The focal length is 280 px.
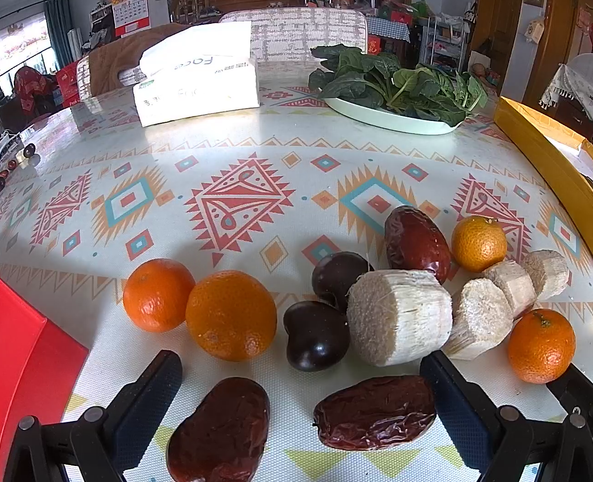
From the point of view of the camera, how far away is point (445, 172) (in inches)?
8.13

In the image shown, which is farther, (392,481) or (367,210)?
(367,210)

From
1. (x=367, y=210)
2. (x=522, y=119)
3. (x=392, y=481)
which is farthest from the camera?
(x=522, y=119)

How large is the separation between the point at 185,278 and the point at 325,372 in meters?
0.07

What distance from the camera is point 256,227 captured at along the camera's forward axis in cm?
16.3

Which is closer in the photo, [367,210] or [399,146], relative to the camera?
[367,210]

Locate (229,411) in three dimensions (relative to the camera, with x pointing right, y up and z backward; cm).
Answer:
(-2.2, -5.4, -7.6)

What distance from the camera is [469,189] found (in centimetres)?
19.2

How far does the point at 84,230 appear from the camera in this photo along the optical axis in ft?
0.56

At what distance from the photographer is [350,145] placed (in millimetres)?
229

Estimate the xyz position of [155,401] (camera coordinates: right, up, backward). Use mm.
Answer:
(-50, -55, -78)

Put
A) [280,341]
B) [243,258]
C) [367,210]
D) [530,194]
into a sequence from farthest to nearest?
[530,194], [367,210], [243,258], [280,341]

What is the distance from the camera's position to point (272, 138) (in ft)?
0.78

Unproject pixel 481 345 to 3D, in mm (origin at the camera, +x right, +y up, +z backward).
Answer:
(76, -41, -91)

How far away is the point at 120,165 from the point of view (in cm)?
22.8

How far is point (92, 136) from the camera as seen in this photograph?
0.30 metres

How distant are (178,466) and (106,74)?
981 mm

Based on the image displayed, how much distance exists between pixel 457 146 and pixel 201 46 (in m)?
0.29

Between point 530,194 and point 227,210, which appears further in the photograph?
point 530,194

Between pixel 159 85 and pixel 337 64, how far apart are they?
20.3 cm

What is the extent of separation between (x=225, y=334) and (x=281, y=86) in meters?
0.35

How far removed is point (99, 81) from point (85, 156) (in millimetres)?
655

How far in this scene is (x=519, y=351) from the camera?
0.09 meters
